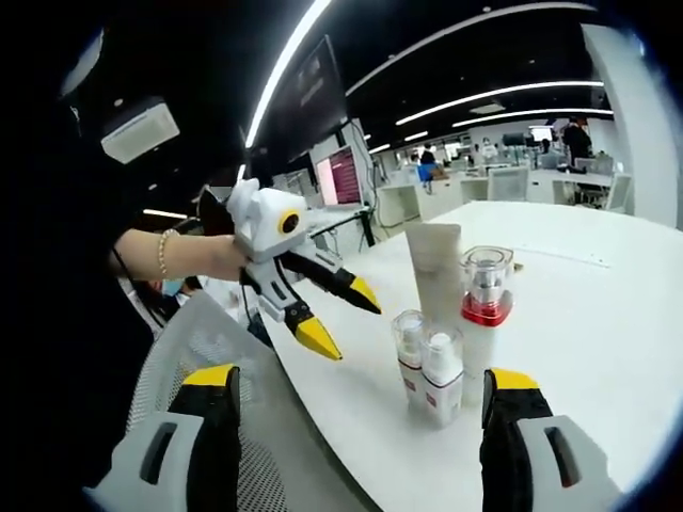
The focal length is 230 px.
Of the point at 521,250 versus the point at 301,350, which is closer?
the point at 301,350

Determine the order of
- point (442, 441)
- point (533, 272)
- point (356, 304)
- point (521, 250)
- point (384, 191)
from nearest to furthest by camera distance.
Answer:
point (442, 441)
point (356, 304)
point (533, 272)
point (521, 250)
point (384, 191)

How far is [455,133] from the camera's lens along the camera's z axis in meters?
4.45

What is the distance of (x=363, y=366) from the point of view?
29.9 centimetres

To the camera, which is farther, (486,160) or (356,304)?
(486,160)

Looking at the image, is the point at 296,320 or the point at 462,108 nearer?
the point at 296,320

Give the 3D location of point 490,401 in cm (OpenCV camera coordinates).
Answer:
(5.8, 5.9, 7.1)

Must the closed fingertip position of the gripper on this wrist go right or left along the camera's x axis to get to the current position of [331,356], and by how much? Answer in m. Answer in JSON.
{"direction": "left", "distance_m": 0.034}

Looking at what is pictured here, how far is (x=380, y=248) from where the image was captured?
0.77 metres

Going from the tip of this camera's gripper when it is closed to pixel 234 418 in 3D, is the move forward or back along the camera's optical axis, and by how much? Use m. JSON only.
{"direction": "back", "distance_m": 0.064}

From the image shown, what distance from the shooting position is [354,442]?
0.615 ft

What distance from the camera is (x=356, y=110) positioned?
4.06m

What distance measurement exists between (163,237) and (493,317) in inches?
14.79

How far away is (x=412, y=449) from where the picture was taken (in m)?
0.16

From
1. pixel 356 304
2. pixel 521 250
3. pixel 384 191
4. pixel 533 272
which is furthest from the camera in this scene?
pixel 384 191

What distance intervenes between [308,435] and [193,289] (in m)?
0.86

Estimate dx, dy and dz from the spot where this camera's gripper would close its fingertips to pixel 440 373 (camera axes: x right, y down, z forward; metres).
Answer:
(0.052, 0.025, 0.019)

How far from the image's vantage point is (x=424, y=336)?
161 mm

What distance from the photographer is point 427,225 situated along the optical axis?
17.9cm

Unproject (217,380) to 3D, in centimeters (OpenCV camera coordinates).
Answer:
(-6.1, 5.0, 7.6)

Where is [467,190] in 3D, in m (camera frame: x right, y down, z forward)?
(1.333, -0.898, 2.329)

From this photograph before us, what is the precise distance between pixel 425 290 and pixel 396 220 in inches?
153.31

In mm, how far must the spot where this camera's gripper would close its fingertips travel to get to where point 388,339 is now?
223

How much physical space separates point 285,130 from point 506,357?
121.4 cm

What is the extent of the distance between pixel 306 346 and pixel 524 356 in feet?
0.87

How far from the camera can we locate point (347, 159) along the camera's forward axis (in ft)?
2.54

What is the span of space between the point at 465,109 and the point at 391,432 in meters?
6.14
